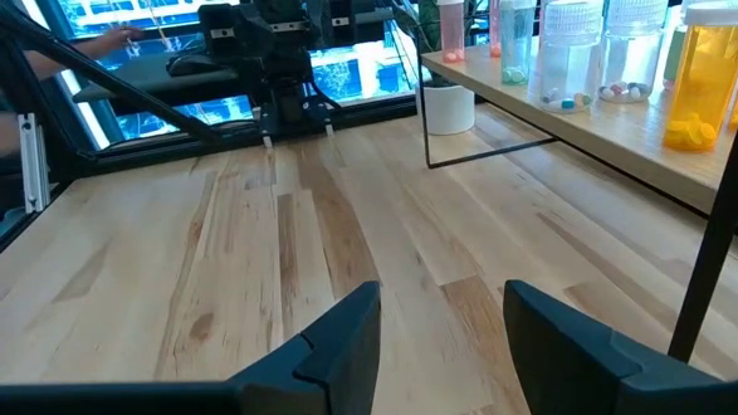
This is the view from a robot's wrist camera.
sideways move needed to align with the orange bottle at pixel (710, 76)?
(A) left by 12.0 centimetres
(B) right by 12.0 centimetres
B
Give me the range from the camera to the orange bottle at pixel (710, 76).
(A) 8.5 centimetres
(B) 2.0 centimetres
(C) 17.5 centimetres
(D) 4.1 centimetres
C
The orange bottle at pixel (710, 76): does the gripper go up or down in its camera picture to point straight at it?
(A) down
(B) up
B
